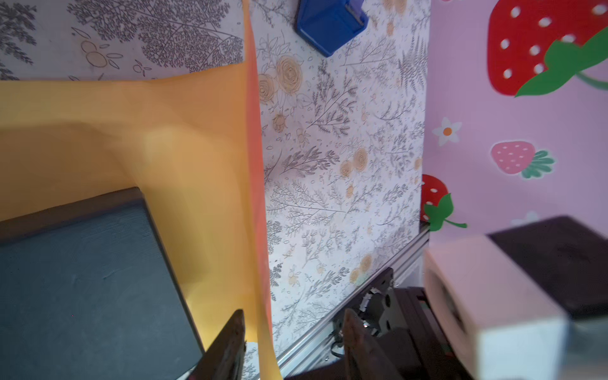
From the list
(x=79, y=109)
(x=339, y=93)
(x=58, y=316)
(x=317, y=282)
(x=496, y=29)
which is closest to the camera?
(x=58, y=316)

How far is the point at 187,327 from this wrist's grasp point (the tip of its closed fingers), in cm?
10.9

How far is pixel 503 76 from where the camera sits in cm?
40.7

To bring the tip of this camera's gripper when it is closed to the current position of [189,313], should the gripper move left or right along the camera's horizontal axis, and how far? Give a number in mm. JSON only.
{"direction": "left", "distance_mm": 81}

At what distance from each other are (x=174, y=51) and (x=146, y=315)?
0.644 ft

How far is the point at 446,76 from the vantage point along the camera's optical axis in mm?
470

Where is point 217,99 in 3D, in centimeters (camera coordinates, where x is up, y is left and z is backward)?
(9.1, 7.8, -21.1)

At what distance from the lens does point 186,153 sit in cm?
20.2

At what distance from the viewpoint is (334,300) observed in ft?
1.30

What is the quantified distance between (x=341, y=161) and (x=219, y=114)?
198 millimetres

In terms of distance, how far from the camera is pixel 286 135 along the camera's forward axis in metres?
0.27

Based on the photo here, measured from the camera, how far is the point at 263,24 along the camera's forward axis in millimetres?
227

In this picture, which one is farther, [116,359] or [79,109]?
[79,109]

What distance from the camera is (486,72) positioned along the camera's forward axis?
0.42m

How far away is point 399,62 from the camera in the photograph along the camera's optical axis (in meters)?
0.39

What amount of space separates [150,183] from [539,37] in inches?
24.37

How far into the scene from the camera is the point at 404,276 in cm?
56.8

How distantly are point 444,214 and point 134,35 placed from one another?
67.7cm

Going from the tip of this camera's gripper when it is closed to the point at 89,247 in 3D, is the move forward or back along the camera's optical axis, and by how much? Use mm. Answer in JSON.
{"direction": "forward", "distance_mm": 22}

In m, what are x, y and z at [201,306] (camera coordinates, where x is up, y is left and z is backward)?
(-0.113, 0.105, -0.237)

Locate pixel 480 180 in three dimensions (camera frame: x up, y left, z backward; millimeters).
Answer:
(36, -422, -487)

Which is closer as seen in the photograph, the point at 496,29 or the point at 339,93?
the point at 339,93

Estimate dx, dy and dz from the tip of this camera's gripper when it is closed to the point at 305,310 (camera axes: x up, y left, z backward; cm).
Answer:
(-12.3, -1.5, -25.3)

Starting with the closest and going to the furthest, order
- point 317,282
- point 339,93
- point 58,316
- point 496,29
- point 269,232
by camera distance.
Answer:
1. point 58,316
2. point 269,232
3. point 339,93
4. point 317,282
5. point 496,29

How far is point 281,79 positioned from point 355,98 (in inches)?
5.59

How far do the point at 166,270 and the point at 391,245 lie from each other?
475 millimetres

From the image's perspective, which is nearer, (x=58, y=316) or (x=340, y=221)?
(x=58, y=316)
